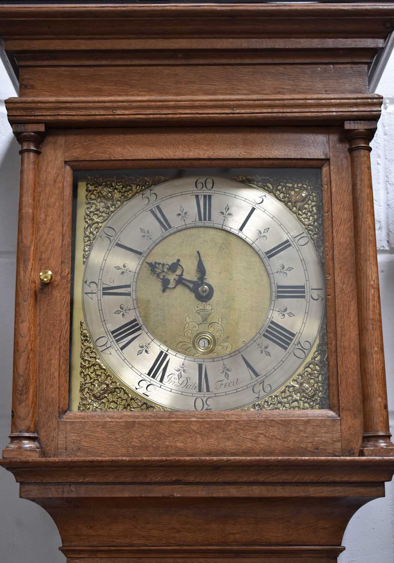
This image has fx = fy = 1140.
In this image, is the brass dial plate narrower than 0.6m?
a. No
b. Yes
b. Yes
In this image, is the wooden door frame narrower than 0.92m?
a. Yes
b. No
a. Yes
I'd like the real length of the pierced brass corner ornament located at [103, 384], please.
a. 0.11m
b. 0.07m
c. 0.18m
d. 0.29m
a. 0.11m
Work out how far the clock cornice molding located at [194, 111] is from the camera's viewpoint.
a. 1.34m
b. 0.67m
a. 1.34m
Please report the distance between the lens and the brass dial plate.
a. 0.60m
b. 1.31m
b. 1.31m
